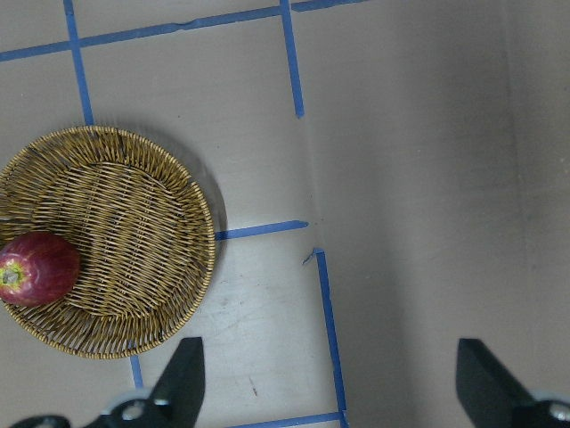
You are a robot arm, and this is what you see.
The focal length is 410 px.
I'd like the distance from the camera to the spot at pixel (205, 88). About 46.1 cm.
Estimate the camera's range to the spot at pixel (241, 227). That's 47.3 cm.
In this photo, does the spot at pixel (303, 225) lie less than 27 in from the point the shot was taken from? Yes
